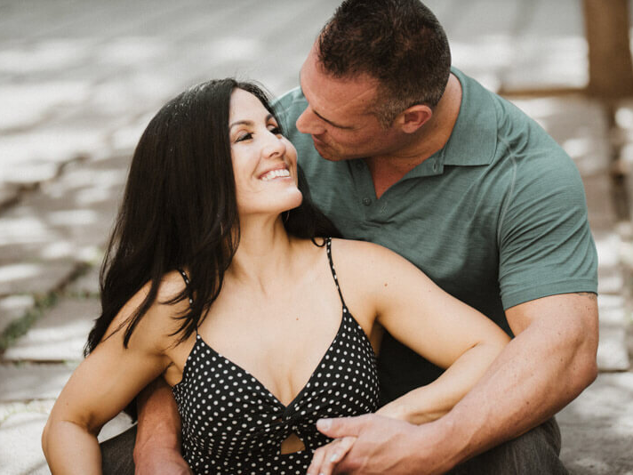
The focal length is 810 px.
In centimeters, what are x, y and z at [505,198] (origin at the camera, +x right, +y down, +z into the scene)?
(55, -11, 234)

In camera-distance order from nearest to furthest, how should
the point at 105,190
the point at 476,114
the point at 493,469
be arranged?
the point at 493,469 < the point at 476,114 < the point at 105,190

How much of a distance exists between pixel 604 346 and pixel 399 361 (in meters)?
1.21

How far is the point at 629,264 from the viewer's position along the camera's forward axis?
3958 millimetres

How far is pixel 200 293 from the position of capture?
2.21 m

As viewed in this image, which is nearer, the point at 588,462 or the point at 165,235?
the point at 165,235

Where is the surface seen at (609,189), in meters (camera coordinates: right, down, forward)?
(1.76, -0.29, 4.82)

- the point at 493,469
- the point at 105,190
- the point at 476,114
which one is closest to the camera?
the point at 493,469

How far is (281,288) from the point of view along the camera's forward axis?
228 cm

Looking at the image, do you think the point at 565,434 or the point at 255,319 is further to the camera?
the point at 565,434

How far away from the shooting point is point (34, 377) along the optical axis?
3.32 m

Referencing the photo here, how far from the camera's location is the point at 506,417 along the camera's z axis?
2.01m

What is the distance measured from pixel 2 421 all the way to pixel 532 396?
2037mm

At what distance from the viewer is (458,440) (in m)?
2.00

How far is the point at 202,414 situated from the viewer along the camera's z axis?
6.84 ft

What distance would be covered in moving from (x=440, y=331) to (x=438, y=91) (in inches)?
29.1

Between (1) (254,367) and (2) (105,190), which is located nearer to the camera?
(1) (254,367)

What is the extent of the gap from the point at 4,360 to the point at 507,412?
7.56 feet

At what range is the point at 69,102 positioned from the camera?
721 cm

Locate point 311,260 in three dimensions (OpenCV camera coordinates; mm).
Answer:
(-14, 65, 2323)

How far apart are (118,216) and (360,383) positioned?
87 centimetres

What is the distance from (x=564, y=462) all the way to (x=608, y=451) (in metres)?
0.17

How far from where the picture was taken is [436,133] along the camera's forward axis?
2.47 m
